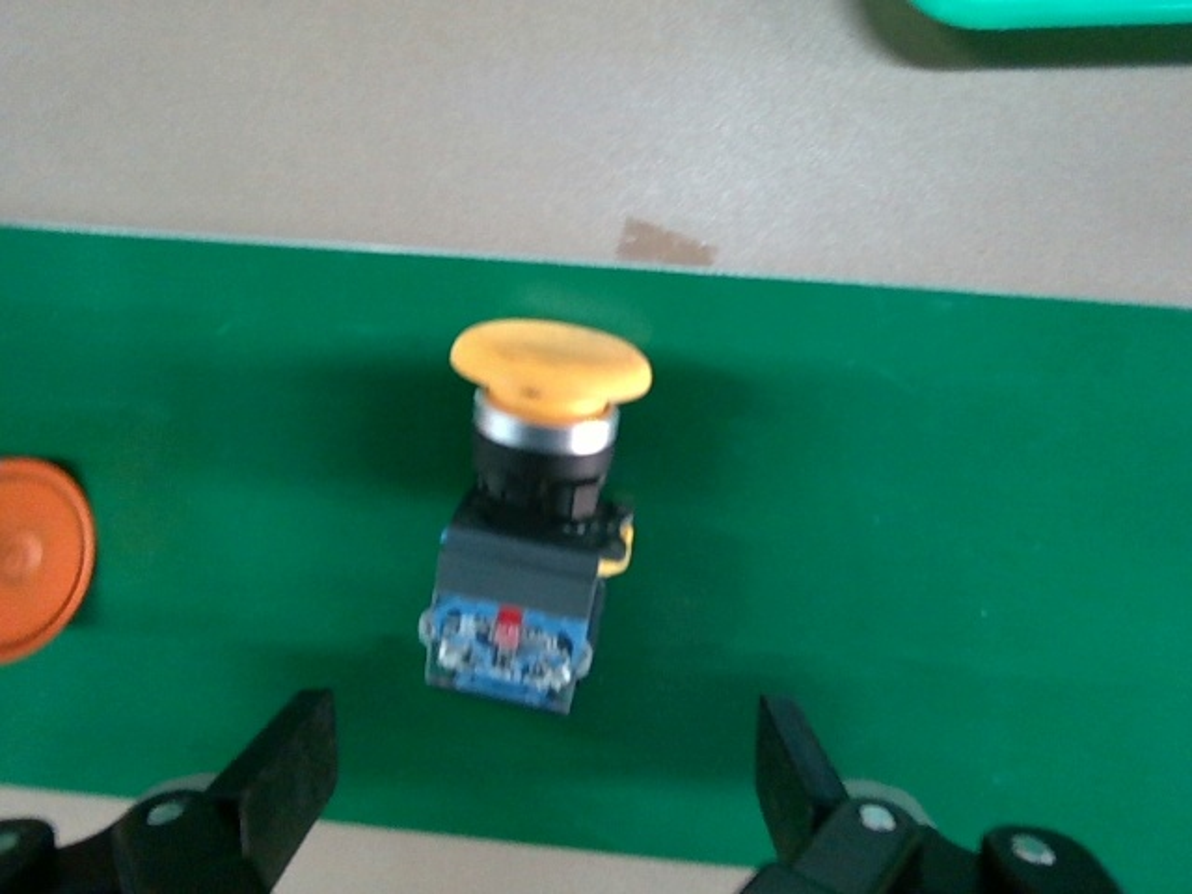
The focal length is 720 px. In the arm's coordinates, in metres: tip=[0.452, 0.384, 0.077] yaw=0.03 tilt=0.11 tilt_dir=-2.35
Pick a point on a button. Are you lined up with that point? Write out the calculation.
Button: at (539, 522)
Where the gripper would land: (559, 684)
Error right in the picture ≈ -0.001 m
Error up in the picture ≈ 0.049 m
Picture right, in the arm's axes = (cos(yaw), sin(yaw)) = (cos(0.03), sin(0.03)) = (1.000, 0.030)
Picture up, in the arm's axes = (-sin(yaw), cos(yaw)) = (-0.030, 1.000)
Move = error right × picture right + error up × picture up = -0.001 × (1.000, 0.030) + 0.049 × (-0.030, 1.000) = (-0.002, 0.049) m
Goal = tip + move = (0.452, 0.384) + (-0.002, 0.049) = (0.450, 0.433) m
Length of the move = √((-0.002)² + 0.049²) = 0.049 m
Lined up (within 0.02 m)? 0.049 ≥ 0.02, so no
